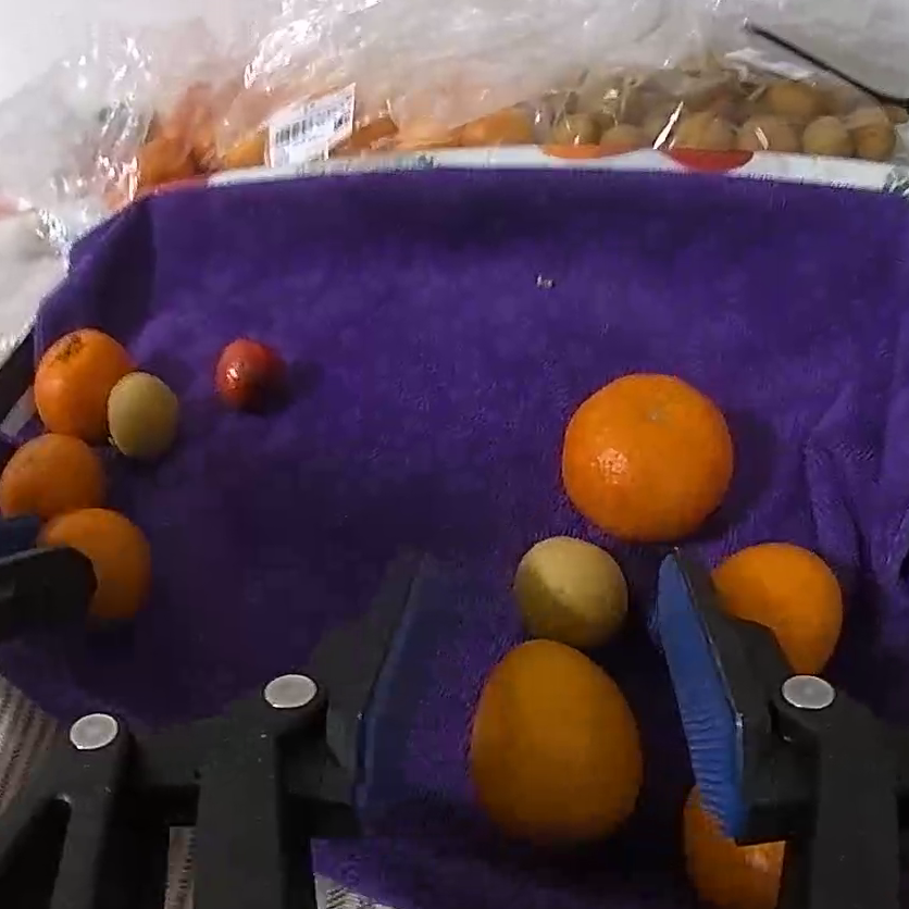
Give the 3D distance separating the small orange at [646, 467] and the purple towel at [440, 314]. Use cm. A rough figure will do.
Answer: 11 cm
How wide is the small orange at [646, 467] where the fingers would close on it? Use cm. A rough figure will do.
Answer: 4 cm
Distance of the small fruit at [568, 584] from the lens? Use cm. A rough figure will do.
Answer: 13 cm
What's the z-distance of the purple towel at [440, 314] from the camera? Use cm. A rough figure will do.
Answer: 23 cm
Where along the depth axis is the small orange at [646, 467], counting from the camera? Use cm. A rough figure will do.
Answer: 14 cm
